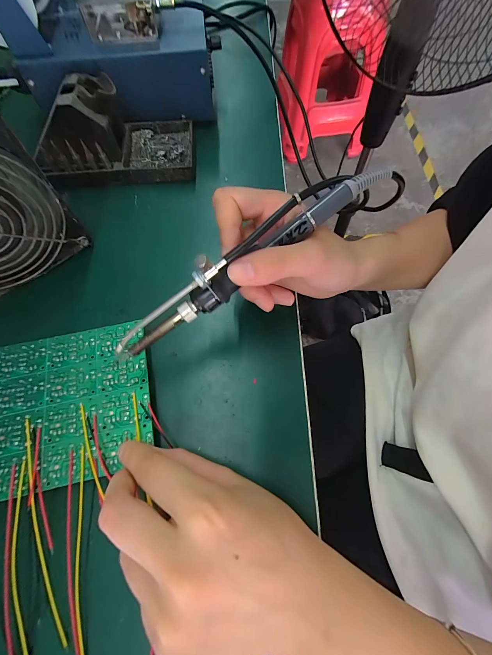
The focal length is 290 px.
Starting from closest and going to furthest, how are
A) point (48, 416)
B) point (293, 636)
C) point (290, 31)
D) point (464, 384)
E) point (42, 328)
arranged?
1. point (293, 636)
2. point (48, 416)
3. point (464, 384)
4. point (42, 328)
5. point (290, 31)

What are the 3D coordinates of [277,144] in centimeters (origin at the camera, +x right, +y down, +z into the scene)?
(3.6, -21.6, 34.3)

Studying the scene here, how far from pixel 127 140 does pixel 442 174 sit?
158.7 cm

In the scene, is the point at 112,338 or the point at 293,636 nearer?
the point at 293,636

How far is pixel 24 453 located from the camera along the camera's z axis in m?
0.186

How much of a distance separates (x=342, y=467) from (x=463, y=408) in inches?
5.63

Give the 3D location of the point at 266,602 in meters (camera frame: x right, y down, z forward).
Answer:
(0.009, 0.118, 0.126)

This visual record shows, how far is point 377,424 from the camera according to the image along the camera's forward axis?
330mm

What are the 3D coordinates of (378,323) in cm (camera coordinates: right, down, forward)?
(17.3, -0.6, 38.1)

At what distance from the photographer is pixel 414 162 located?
55.93 inches

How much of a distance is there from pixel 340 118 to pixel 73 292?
1390 mm

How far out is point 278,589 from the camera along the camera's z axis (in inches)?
5.11

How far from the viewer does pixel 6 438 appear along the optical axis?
18.9 centimetres

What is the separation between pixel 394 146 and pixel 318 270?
6.014 ft

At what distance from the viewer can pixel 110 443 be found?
0.616 ft

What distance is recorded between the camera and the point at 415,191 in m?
1.309

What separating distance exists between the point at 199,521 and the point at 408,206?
4.942 feet

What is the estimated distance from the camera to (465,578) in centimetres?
24.3

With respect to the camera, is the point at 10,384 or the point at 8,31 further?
the point at 8,31

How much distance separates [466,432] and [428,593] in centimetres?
15.5

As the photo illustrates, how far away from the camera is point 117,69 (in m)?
0.276

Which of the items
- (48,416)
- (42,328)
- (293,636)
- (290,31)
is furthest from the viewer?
(290,31)

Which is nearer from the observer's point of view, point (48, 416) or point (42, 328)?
point (48, 416)
